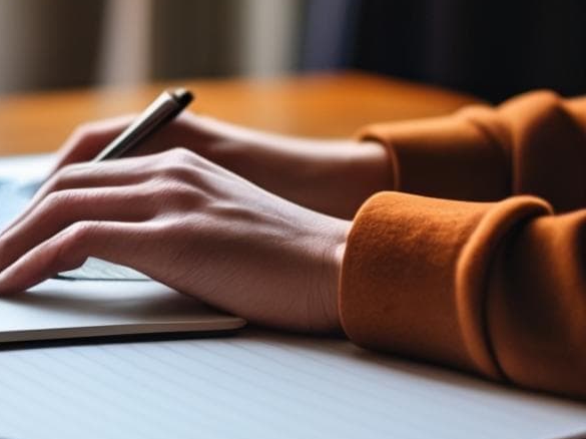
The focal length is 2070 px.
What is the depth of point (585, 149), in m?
1.12
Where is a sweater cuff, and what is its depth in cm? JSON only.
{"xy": [426, 277], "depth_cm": 86.8}
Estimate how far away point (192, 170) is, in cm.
95.7
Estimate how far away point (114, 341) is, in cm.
88.9
